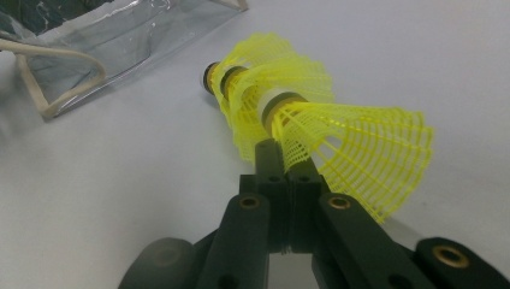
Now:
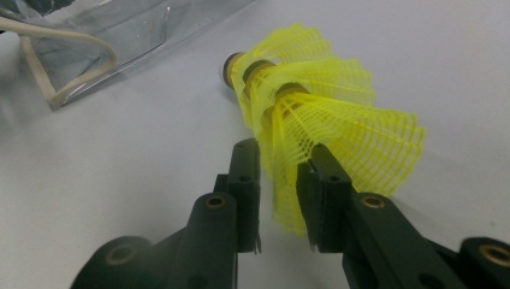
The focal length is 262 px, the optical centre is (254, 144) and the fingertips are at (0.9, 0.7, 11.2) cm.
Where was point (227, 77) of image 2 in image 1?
[208, 85]
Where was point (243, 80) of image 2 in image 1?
[221, 87]
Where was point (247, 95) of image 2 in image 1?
[227, 101]
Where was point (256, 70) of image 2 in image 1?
[231, 77]
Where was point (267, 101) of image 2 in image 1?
[237, 104]
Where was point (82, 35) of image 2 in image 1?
[74, 52]
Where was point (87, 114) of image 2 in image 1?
[78, 124]
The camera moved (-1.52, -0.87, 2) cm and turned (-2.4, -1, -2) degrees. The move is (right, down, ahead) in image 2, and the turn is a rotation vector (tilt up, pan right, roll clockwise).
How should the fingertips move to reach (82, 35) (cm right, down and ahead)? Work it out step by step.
Match in image 1: (74, 52)
Lens distortion: small
Corrected for the turn = (74, 52) rotated by (2.4, 1, 2) degrees = (81, 34)
Shift in x = 81 - 82 = -1 px, too small to triangulate
Depth by eye: about 20.0 cm
Right of the camera: about -13.3 cm
Down from the camera: about -8.4 cm
Offset = (right, down, depth) - fingertips = (-13.3, -8.4, 20.0) - (0.9, 0.7, 11.2) = (-14.2, -9.1, 8.8) cm
If I closed now, would that point be between the fingertips? no
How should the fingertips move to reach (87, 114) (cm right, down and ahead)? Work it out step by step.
Match in image 1: (78, 124)
Lens distortion: small
Corrected for the turn = (78, 124) rotated by (2.4, 1, 2) degrees = (85, 107)
Shift in y = 107 - 114 = -7 px, too small to triangulate
Depth by eye: about 21.6 cm
Right of the camera: about -13.9 cm
Down from the camera: about -2.4 cm
Offset = (right, down, depth) - fingertips = (-13.9, -2.4, 21.6) - (0.9, 0.7, 11.2) = (-14.8, -3.1, 10.4) cm
If I closed now, would that point be between the fingertips? no
